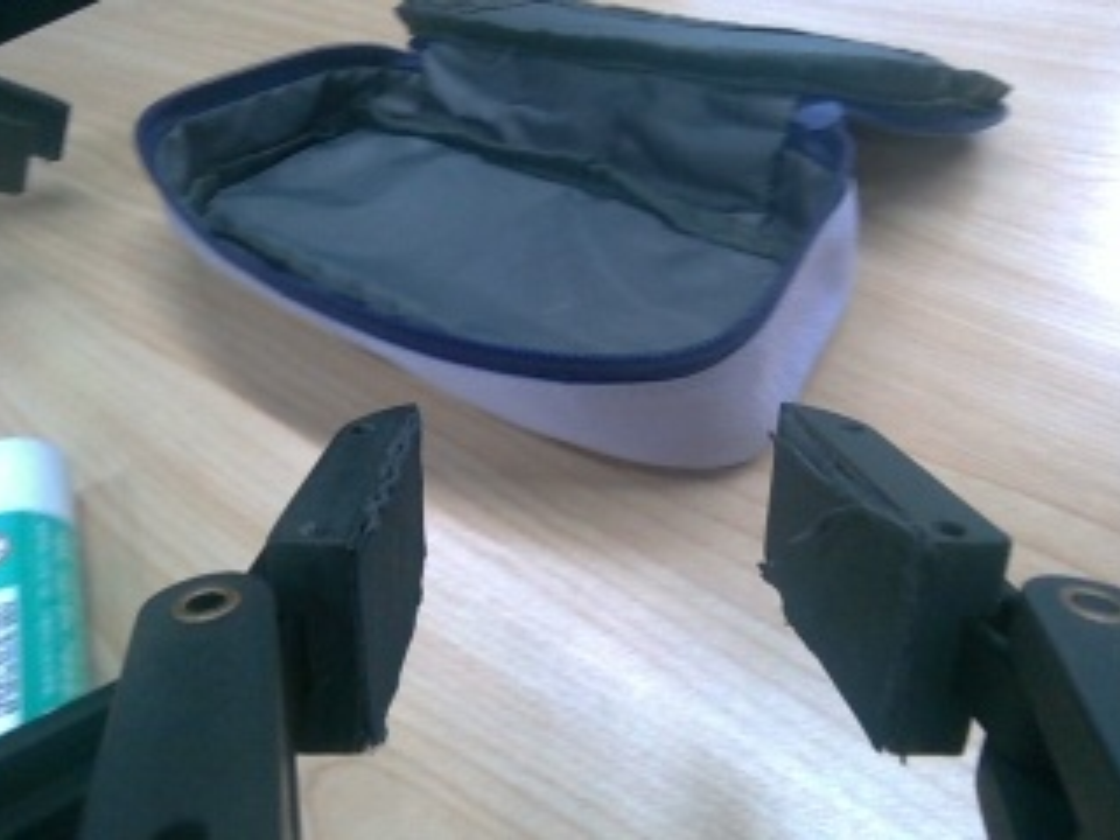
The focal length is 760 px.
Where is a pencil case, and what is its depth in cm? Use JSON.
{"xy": [537, 197], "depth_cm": 25.6}
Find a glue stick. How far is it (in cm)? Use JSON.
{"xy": [19, 635], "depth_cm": 15.0}
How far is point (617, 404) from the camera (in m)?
0.161
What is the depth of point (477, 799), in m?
0.141
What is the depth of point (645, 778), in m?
0.140
